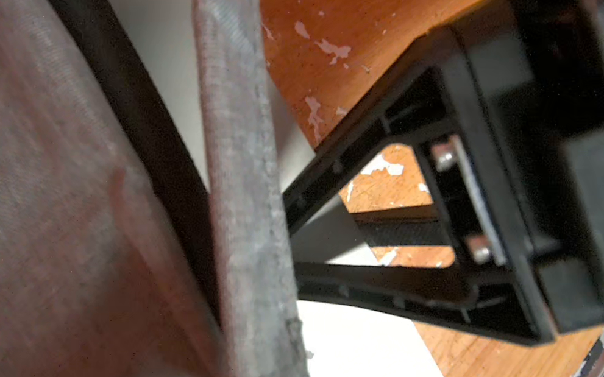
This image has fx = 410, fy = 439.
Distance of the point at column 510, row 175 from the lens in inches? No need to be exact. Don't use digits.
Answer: four inches
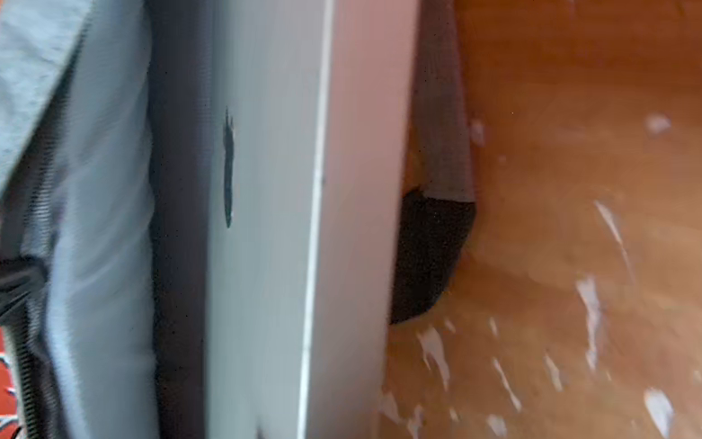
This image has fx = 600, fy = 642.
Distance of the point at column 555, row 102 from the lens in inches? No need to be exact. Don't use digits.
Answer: seven inches
